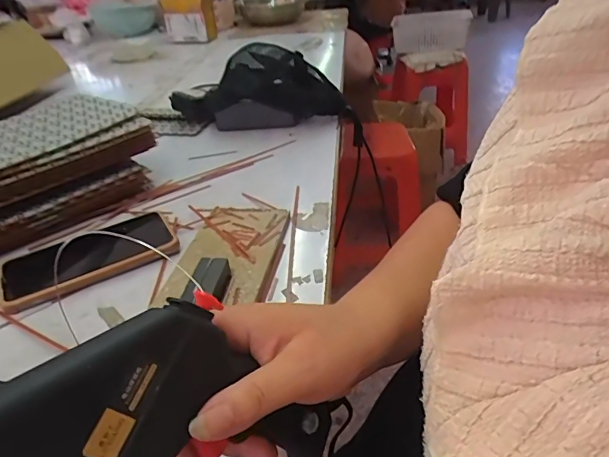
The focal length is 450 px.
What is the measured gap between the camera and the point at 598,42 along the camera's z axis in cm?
19.9

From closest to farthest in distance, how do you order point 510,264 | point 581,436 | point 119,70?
point 581,436 → point 510,264 → point 119,70

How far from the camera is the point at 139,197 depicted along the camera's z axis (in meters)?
0.559

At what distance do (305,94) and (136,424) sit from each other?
0.629 metres

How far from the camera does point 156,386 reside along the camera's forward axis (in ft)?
0.606

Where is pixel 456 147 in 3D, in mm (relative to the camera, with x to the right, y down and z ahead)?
(769, -411, 2296)

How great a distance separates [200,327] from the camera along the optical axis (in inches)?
8.01

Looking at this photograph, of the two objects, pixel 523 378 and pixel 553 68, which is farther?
pixel 553 68

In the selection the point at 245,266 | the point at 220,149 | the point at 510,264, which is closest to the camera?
the point at 510,264

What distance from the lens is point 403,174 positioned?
1399mm

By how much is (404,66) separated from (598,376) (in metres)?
2.172

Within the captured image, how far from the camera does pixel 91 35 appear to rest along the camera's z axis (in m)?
1.508

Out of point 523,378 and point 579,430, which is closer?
point 579,430

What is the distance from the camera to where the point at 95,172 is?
52.9 centimetres

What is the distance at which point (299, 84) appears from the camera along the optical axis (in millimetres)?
730

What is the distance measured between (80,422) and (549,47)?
0.254 metres

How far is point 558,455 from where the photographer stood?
0.496ft

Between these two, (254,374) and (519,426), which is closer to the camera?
(519,426)

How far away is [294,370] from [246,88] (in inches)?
22.13

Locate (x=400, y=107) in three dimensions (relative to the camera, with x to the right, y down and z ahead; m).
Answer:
(0.432, -0.542, 2.029)

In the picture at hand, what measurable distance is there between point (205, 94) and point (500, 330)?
65.2cm

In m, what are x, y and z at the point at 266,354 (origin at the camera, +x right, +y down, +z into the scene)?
(-0.019, 0.064, 0.229)

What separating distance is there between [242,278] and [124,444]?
0.778 feet
